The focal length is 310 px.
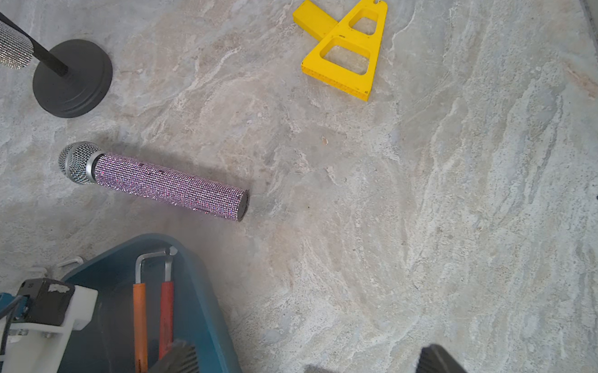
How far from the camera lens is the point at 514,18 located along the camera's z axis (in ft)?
1.28

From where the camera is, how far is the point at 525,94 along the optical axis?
367 mm

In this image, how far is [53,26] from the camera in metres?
0.54

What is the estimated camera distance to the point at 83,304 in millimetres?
283

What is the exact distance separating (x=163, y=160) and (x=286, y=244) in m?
0.21

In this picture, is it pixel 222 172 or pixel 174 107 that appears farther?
pixel 174 107

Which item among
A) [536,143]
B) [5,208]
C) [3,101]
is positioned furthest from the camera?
[3,101]

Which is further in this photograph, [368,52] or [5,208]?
[5,208]

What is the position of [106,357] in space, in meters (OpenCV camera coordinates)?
(-0.228, 0.190, 0.374)

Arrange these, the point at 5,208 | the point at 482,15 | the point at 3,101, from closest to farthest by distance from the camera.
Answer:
the point at 482,15 < the point at 5,208 < the point at 3,101

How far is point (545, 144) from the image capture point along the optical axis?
0.35 m

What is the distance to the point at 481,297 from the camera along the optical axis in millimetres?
330

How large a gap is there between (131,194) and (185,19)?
0.896ft

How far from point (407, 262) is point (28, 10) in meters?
0.74

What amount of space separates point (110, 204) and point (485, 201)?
1.604ft

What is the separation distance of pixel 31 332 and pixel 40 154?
1.052ft

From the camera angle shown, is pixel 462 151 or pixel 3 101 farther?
pixel 3 101

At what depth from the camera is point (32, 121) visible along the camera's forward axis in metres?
0.49

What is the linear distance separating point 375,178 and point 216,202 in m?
0.20

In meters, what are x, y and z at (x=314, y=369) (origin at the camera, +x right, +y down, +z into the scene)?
(0.018, 0.191, 0.345)

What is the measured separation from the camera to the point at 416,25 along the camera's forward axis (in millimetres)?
417

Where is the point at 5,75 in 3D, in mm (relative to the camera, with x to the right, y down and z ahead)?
(-488, -174, 522)

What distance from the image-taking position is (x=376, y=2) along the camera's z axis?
44.0cm
